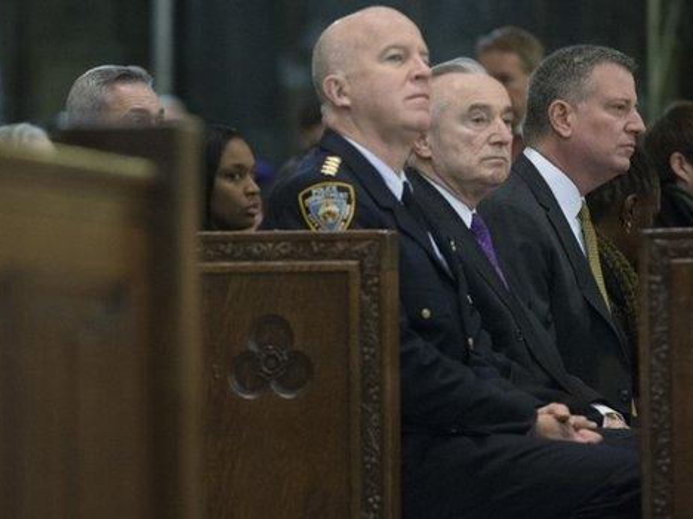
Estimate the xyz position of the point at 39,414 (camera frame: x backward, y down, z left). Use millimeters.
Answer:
(-5029, 165, 326)

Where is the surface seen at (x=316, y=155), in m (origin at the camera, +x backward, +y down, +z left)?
(-9.85, -0.22, 0.06)

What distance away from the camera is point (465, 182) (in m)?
10.8

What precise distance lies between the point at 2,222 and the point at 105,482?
0.51 metres

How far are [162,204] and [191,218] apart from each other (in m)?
0.05

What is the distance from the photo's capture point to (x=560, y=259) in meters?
11.0

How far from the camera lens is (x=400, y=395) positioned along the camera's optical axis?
9.09 m

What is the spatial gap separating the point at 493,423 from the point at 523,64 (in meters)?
6.74

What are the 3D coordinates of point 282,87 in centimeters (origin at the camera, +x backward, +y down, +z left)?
(-2169, -79, 29)

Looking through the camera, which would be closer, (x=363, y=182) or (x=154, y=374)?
(x=154, y=374)

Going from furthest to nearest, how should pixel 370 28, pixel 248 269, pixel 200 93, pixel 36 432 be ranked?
pixel 200 93
pixel 370 28
pixel 248 269
pixel 36 432

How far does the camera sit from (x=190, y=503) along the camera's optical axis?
17.6ft

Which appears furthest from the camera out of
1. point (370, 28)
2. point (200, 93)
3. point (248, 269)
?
point (200, 93)

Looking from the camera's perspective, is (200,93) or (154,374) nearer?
(154,374)

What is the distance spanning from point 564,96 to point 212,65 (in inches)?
371

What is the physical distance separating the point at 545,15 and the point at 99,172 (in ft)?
51.8

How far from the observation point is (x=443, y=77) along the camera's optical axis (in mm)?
11260

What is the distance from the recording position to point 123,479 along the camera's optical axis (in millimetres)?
5322

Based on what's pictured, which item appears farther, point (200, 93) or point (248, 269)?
point (200, 93)

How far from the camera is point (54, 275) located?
506 cm

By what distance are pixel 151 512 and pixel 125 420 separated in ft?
0.42

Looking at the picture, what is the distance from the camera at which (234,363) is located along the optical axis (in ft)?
28.5

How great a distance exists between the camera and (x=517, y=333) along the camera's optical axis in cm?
1016
